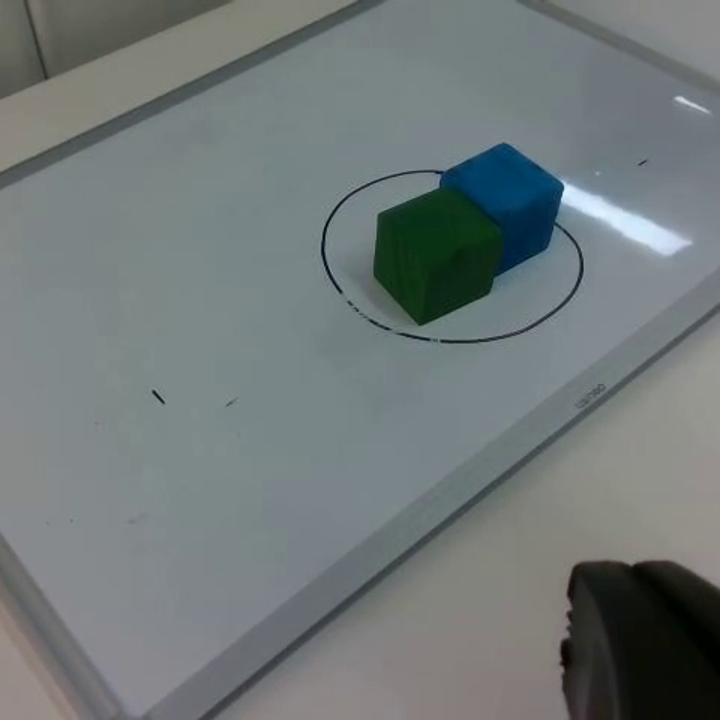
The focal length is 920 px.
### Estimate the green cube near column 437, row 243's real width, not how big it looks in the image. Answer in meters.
0.073 meters

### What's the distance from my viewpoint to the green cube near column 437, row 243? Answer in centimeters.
49.7 centimeters

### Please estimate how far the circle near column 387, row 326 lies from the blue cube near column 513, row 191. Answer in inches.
4.0 inches

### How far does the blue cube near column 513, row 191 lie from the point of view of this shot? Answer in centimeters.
52.1 centimeters

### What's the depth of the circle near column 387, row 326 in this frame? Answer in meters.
0.528 meters

